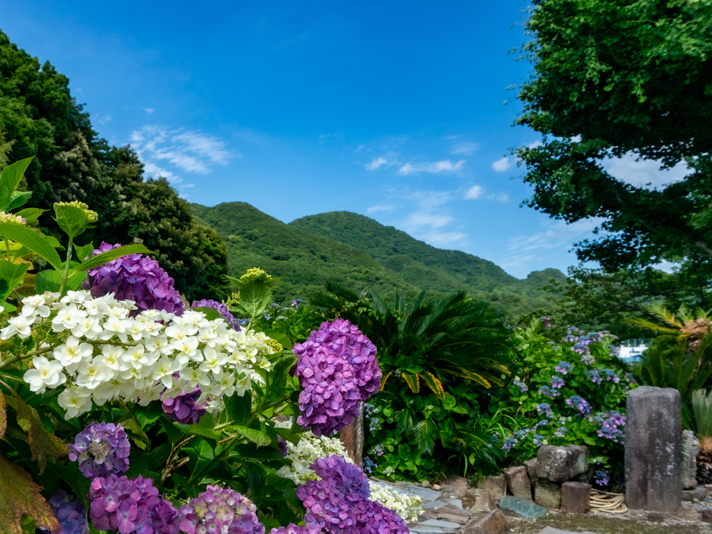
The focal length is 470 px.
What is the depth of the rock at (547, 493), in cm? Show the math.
Edge pixels: (546, 478), (546, 507)
True size ≈ 25.7 cm
Size in pixels = 507 - 478 = 29 px
Depth = focal length · true size / size in pixels = 470 · 25.7 / 29 = 416.5 cm
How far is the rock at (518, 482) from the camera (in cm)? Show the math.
Edge pixels: (520, 465), (529, 500)
True size ≈ 32.1 cm
Size in pixels = √((529 - 520)² + (500 - 465)²) = 36 px
Depth = focal length · true size / size in pixels = 470 · 32.1 / 36 = 419.1 cm
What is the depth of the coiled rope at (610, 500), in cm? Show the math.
Edge pixels: (589, 501), (626, 506)
True size ≈ 34.3 cm
Size in pixels = √((626 - 589)² + (506 - 501)²) = 37 px
Depth = focal length · true size / size in pixels = 470 · 34.3 / 37 = 435.7 cm
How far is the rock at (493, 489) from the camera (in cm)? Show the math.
Edge pixels: (476, 486), (506, 486)
True size ≈ 27.3 cm
Size in pixels = 506 - 476 = 30 px
Depth = focal length · true size / size in pixels = 470 · 27.3 / 30 = 427.7 cm
